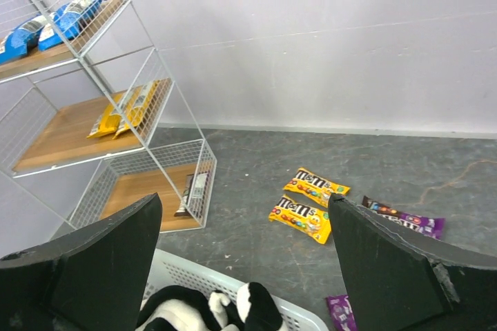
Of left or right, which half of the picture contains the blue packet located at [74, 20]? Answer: left
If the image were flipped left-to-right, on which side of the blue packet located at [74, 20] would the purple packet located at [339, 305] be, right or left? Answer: left
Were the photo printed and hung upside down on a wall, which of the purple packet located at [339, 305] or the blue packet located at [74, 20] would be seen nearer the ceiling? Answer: the purple packet
